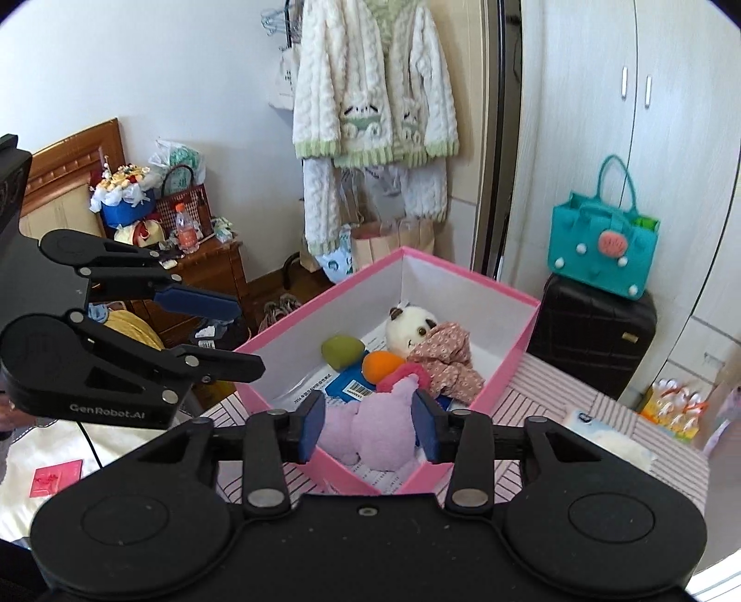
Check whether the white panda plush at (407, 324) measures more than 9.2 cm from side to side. no
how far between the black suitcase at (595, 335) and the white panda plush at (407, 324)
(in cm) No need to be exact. They're about 69 cm apart.
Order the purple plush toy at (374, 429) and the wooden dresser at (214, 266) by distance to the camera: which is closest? The purple plush toy, it seems.
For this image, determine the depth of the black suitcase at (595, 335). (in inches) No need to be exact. Close to 31 in.
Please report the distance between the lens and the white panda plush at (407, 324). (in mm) Roughly 398 mm.
